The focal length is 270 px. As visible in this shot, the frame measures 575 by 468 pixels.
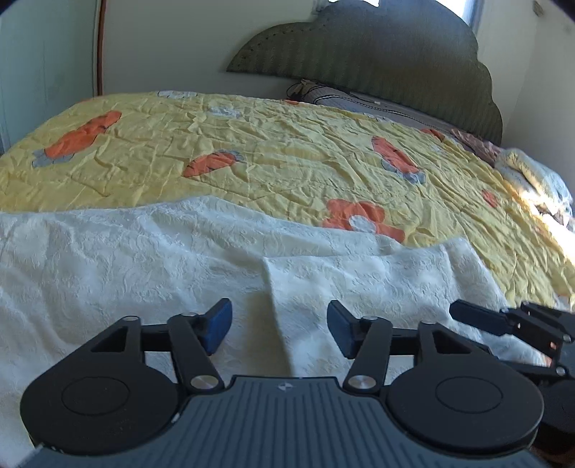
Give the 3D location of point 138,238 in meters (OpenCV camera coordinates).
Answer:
(-0.112, -0.002, 0.185)

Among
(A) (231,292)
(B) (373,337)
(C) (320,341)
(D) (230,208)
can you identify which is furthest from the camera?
(D) (230,208)

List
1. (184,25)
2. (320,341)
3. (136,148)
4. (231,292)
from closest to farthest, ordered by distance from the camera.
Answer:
(320,341)
(231,292)
(136,148)
(184,25)

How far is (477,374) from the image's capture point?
0.05m

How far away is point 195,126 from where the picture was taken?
421 mm

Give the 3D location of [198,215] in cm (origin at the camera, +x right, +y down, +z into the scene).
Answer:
(-7.3, -2.3, 22.0)

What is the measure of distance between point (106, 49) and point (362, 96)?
1437 millimetres

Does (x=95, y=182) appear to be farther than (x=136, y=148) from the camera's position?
No

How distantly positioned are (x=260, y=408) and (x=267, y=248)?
0.17 meters

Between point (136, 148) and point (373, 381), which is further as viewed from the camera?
point (136, 148)

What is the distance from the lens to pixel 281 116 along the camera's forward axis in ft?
1.76

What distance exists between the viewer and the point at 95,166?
0.28 meters

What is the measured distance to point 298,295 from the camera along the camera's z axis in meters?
0.17

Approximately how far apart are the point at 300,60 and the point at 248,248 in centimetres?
133.5

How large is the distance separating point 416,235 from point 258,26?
4.368ft

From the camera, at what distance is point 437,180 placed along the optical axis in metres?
0.45

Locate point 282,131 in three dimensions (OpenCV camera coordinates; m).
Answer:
(-0.003, -0.202, 0.464)

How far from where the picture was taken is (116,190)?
0.25 meters

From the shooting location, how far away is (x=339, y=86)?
50.26 inches

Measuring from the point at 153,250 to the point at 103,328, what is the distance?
70 millimetres

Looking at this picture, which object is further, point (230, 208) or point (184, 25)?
point (184, 25)

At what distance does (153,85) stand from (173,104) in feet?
3.08

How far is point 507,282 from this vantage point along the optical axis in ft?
0.88
